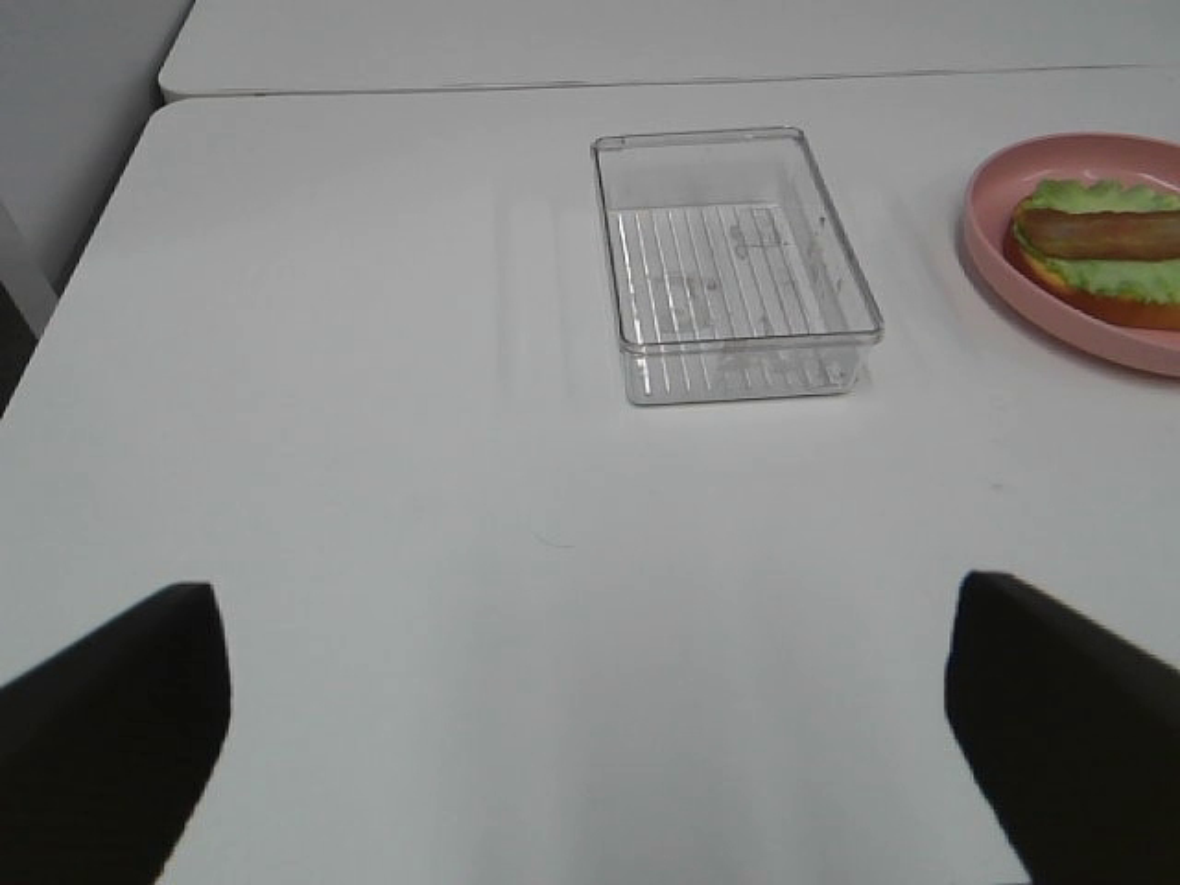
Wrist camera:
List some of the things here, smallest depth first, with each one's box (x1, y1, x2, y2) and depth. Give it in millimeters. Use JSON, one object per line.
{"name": "clear plastic basket", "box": [592, 127, 883, 404], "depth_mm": 556}
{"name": "pink plate", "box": [964, 133, 1180, 376], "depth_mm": 593}

